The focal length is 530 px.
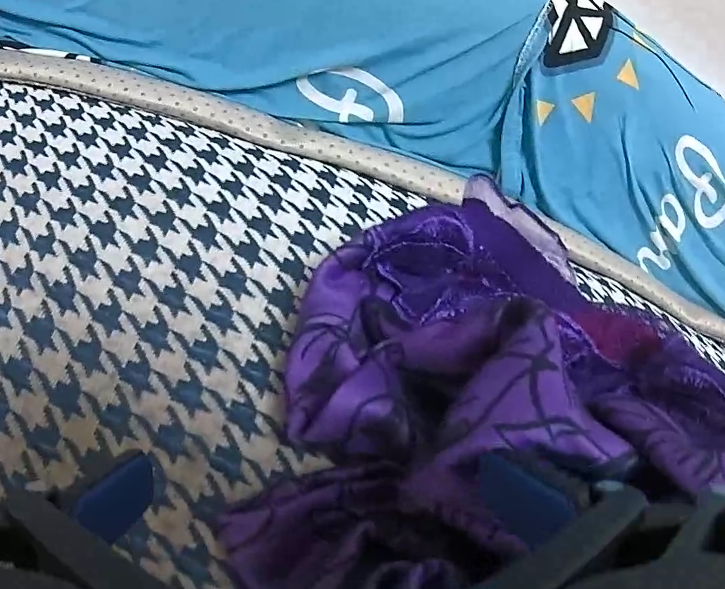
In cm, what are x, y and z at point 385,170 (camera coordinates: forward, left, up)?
(34.9, -1.6, 8.4)

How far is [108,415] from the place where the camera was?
7.49 inches

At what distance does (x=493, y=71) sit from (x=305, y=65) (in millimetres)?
129

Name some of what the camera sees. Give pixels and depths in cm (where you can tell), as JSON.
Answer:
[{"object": "blue-and-white houndstooth bed cover", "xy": [29, 298], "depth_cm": 20.4}, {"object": "crumpled purple garment", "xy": [489, 382]}]

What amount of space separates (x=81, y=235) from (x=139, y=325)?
6.1 centimetres

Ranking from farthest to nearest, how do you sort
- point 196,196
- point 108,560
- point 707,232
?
1. point 707,232
2. point 196,196
3. point 108,560

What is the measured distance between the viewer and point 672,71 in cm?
33.6

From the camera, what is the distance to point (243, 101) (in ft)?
1.134

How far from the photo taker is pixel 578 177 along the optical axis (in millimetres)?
367

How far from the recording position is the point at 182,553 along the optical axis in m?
0.167

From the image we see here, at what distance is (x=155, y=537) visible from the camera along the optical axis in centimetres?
16.6

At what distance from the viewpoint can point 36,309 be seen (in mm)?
202

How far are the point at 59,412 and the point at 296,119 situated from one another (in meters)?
0.253

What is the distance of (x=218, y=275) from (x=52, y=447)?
11.6 cm

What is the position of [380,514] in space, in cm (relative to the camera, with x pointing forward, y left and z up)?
(17.7, -0.7, -7.9)

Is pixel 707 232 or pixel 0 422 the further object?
pixel 707 232

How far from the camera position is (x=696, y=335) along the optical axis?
1.287 feet
